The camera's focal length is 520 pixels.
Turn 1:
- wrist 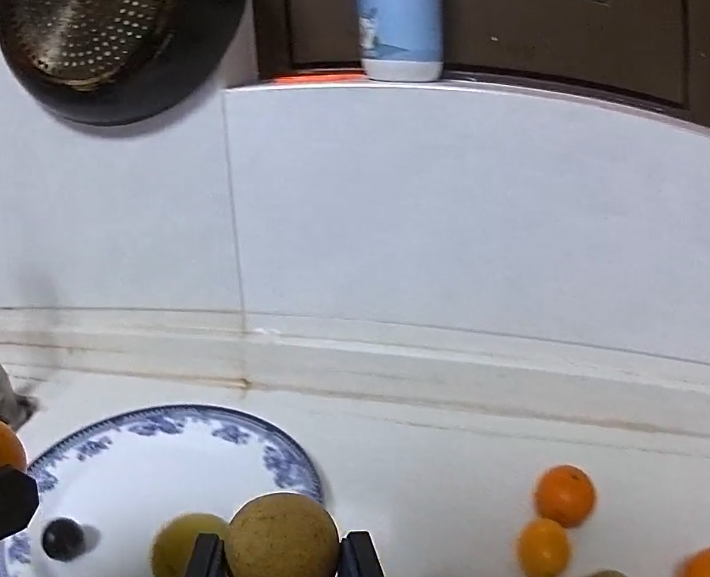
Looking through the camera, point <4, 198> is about 42.2 centimetres away.
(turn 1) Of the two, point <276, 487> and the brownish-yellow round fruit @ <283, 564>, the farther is point <276, 487>.
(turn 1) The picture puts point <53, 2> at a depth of 30.3 centimetres.
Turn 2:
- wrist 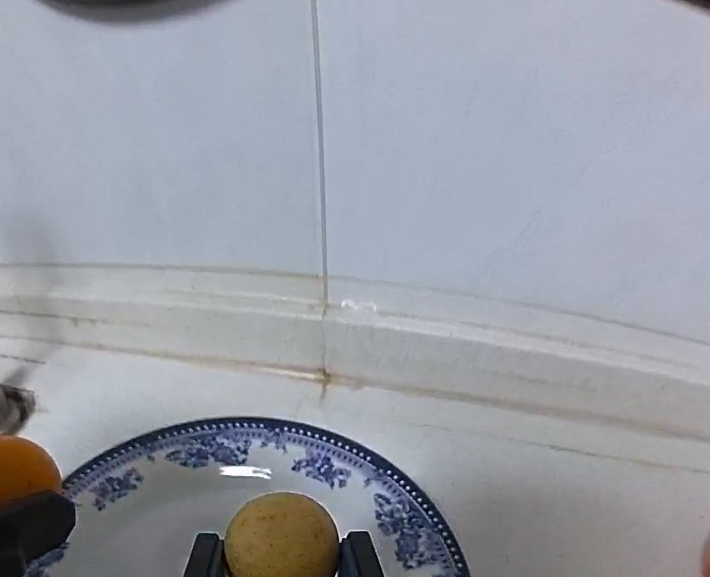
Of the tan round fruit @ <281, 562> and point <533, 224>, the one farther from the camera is point <533, 224>.
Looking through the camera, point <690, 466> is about 26.7 centimetres away.
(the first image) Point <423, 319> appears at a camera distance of 41.0 centimetres.
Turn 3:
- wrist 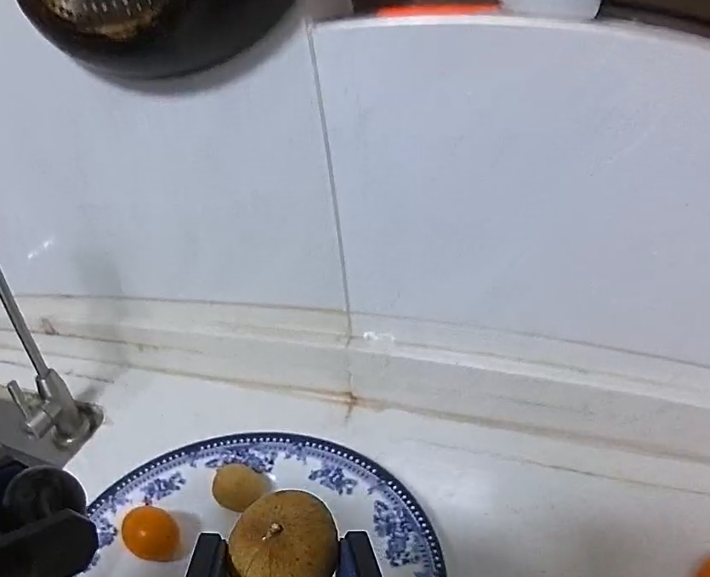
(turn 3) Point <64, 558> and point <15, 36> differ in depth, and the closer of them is point <64, 558>.
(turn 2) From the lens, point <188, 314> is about 32.2 centimetres away.
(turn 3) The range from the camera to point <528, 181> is 26.9 centimetres.
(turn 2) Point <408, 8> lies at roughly 22.2 centimetres from the camera.
